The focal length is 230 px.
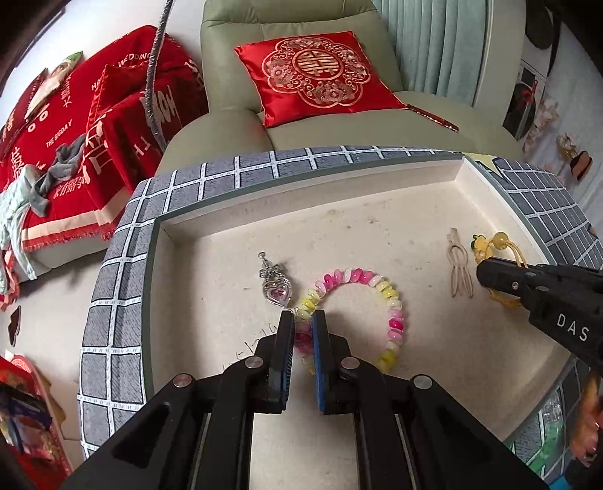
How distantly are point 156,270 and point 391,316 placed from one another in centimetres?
15.2

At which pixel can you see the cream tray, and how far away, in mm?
(377,181), 181 mm

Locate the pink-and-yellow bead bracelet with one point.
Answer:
(392, 302)

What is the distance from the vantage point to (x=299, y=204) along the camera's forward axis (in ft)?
0.582

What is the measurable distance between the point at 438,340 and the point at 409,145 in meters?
0.429

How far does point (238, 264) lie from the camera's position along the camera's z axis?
0.157 m

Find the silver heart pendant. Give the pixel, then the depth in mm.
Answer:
(278, 291), 139 mm

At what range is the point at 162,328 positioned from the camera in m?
0.117

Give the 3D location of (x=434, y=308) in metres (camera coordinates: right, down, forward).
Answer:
(0.084, 0.033, 0.130)

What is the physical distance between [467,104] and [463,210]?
0.856 metres

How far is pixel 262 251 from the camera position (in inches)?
6.31

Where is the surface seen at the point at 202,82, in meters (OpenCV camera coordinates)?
(-0.501, -0.866, 0.828)

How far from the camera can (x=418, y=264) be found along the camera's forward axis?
5.90 inches

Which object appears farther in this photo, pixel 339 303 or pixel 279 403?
pixel 339 303

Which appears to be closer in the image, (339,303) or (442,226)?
(339,303)

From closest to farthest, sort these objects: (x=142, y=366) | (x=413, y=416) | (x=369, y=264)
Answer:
(x=413, y=416) < (x=142, y=366) < (x=369, y=264)

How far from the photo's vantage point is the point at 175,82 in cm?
67.1

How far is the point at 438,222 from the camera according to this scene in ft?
0.561

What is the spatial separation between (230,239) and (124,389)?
0.144 meters

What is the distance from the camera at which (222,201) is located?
0.156 m
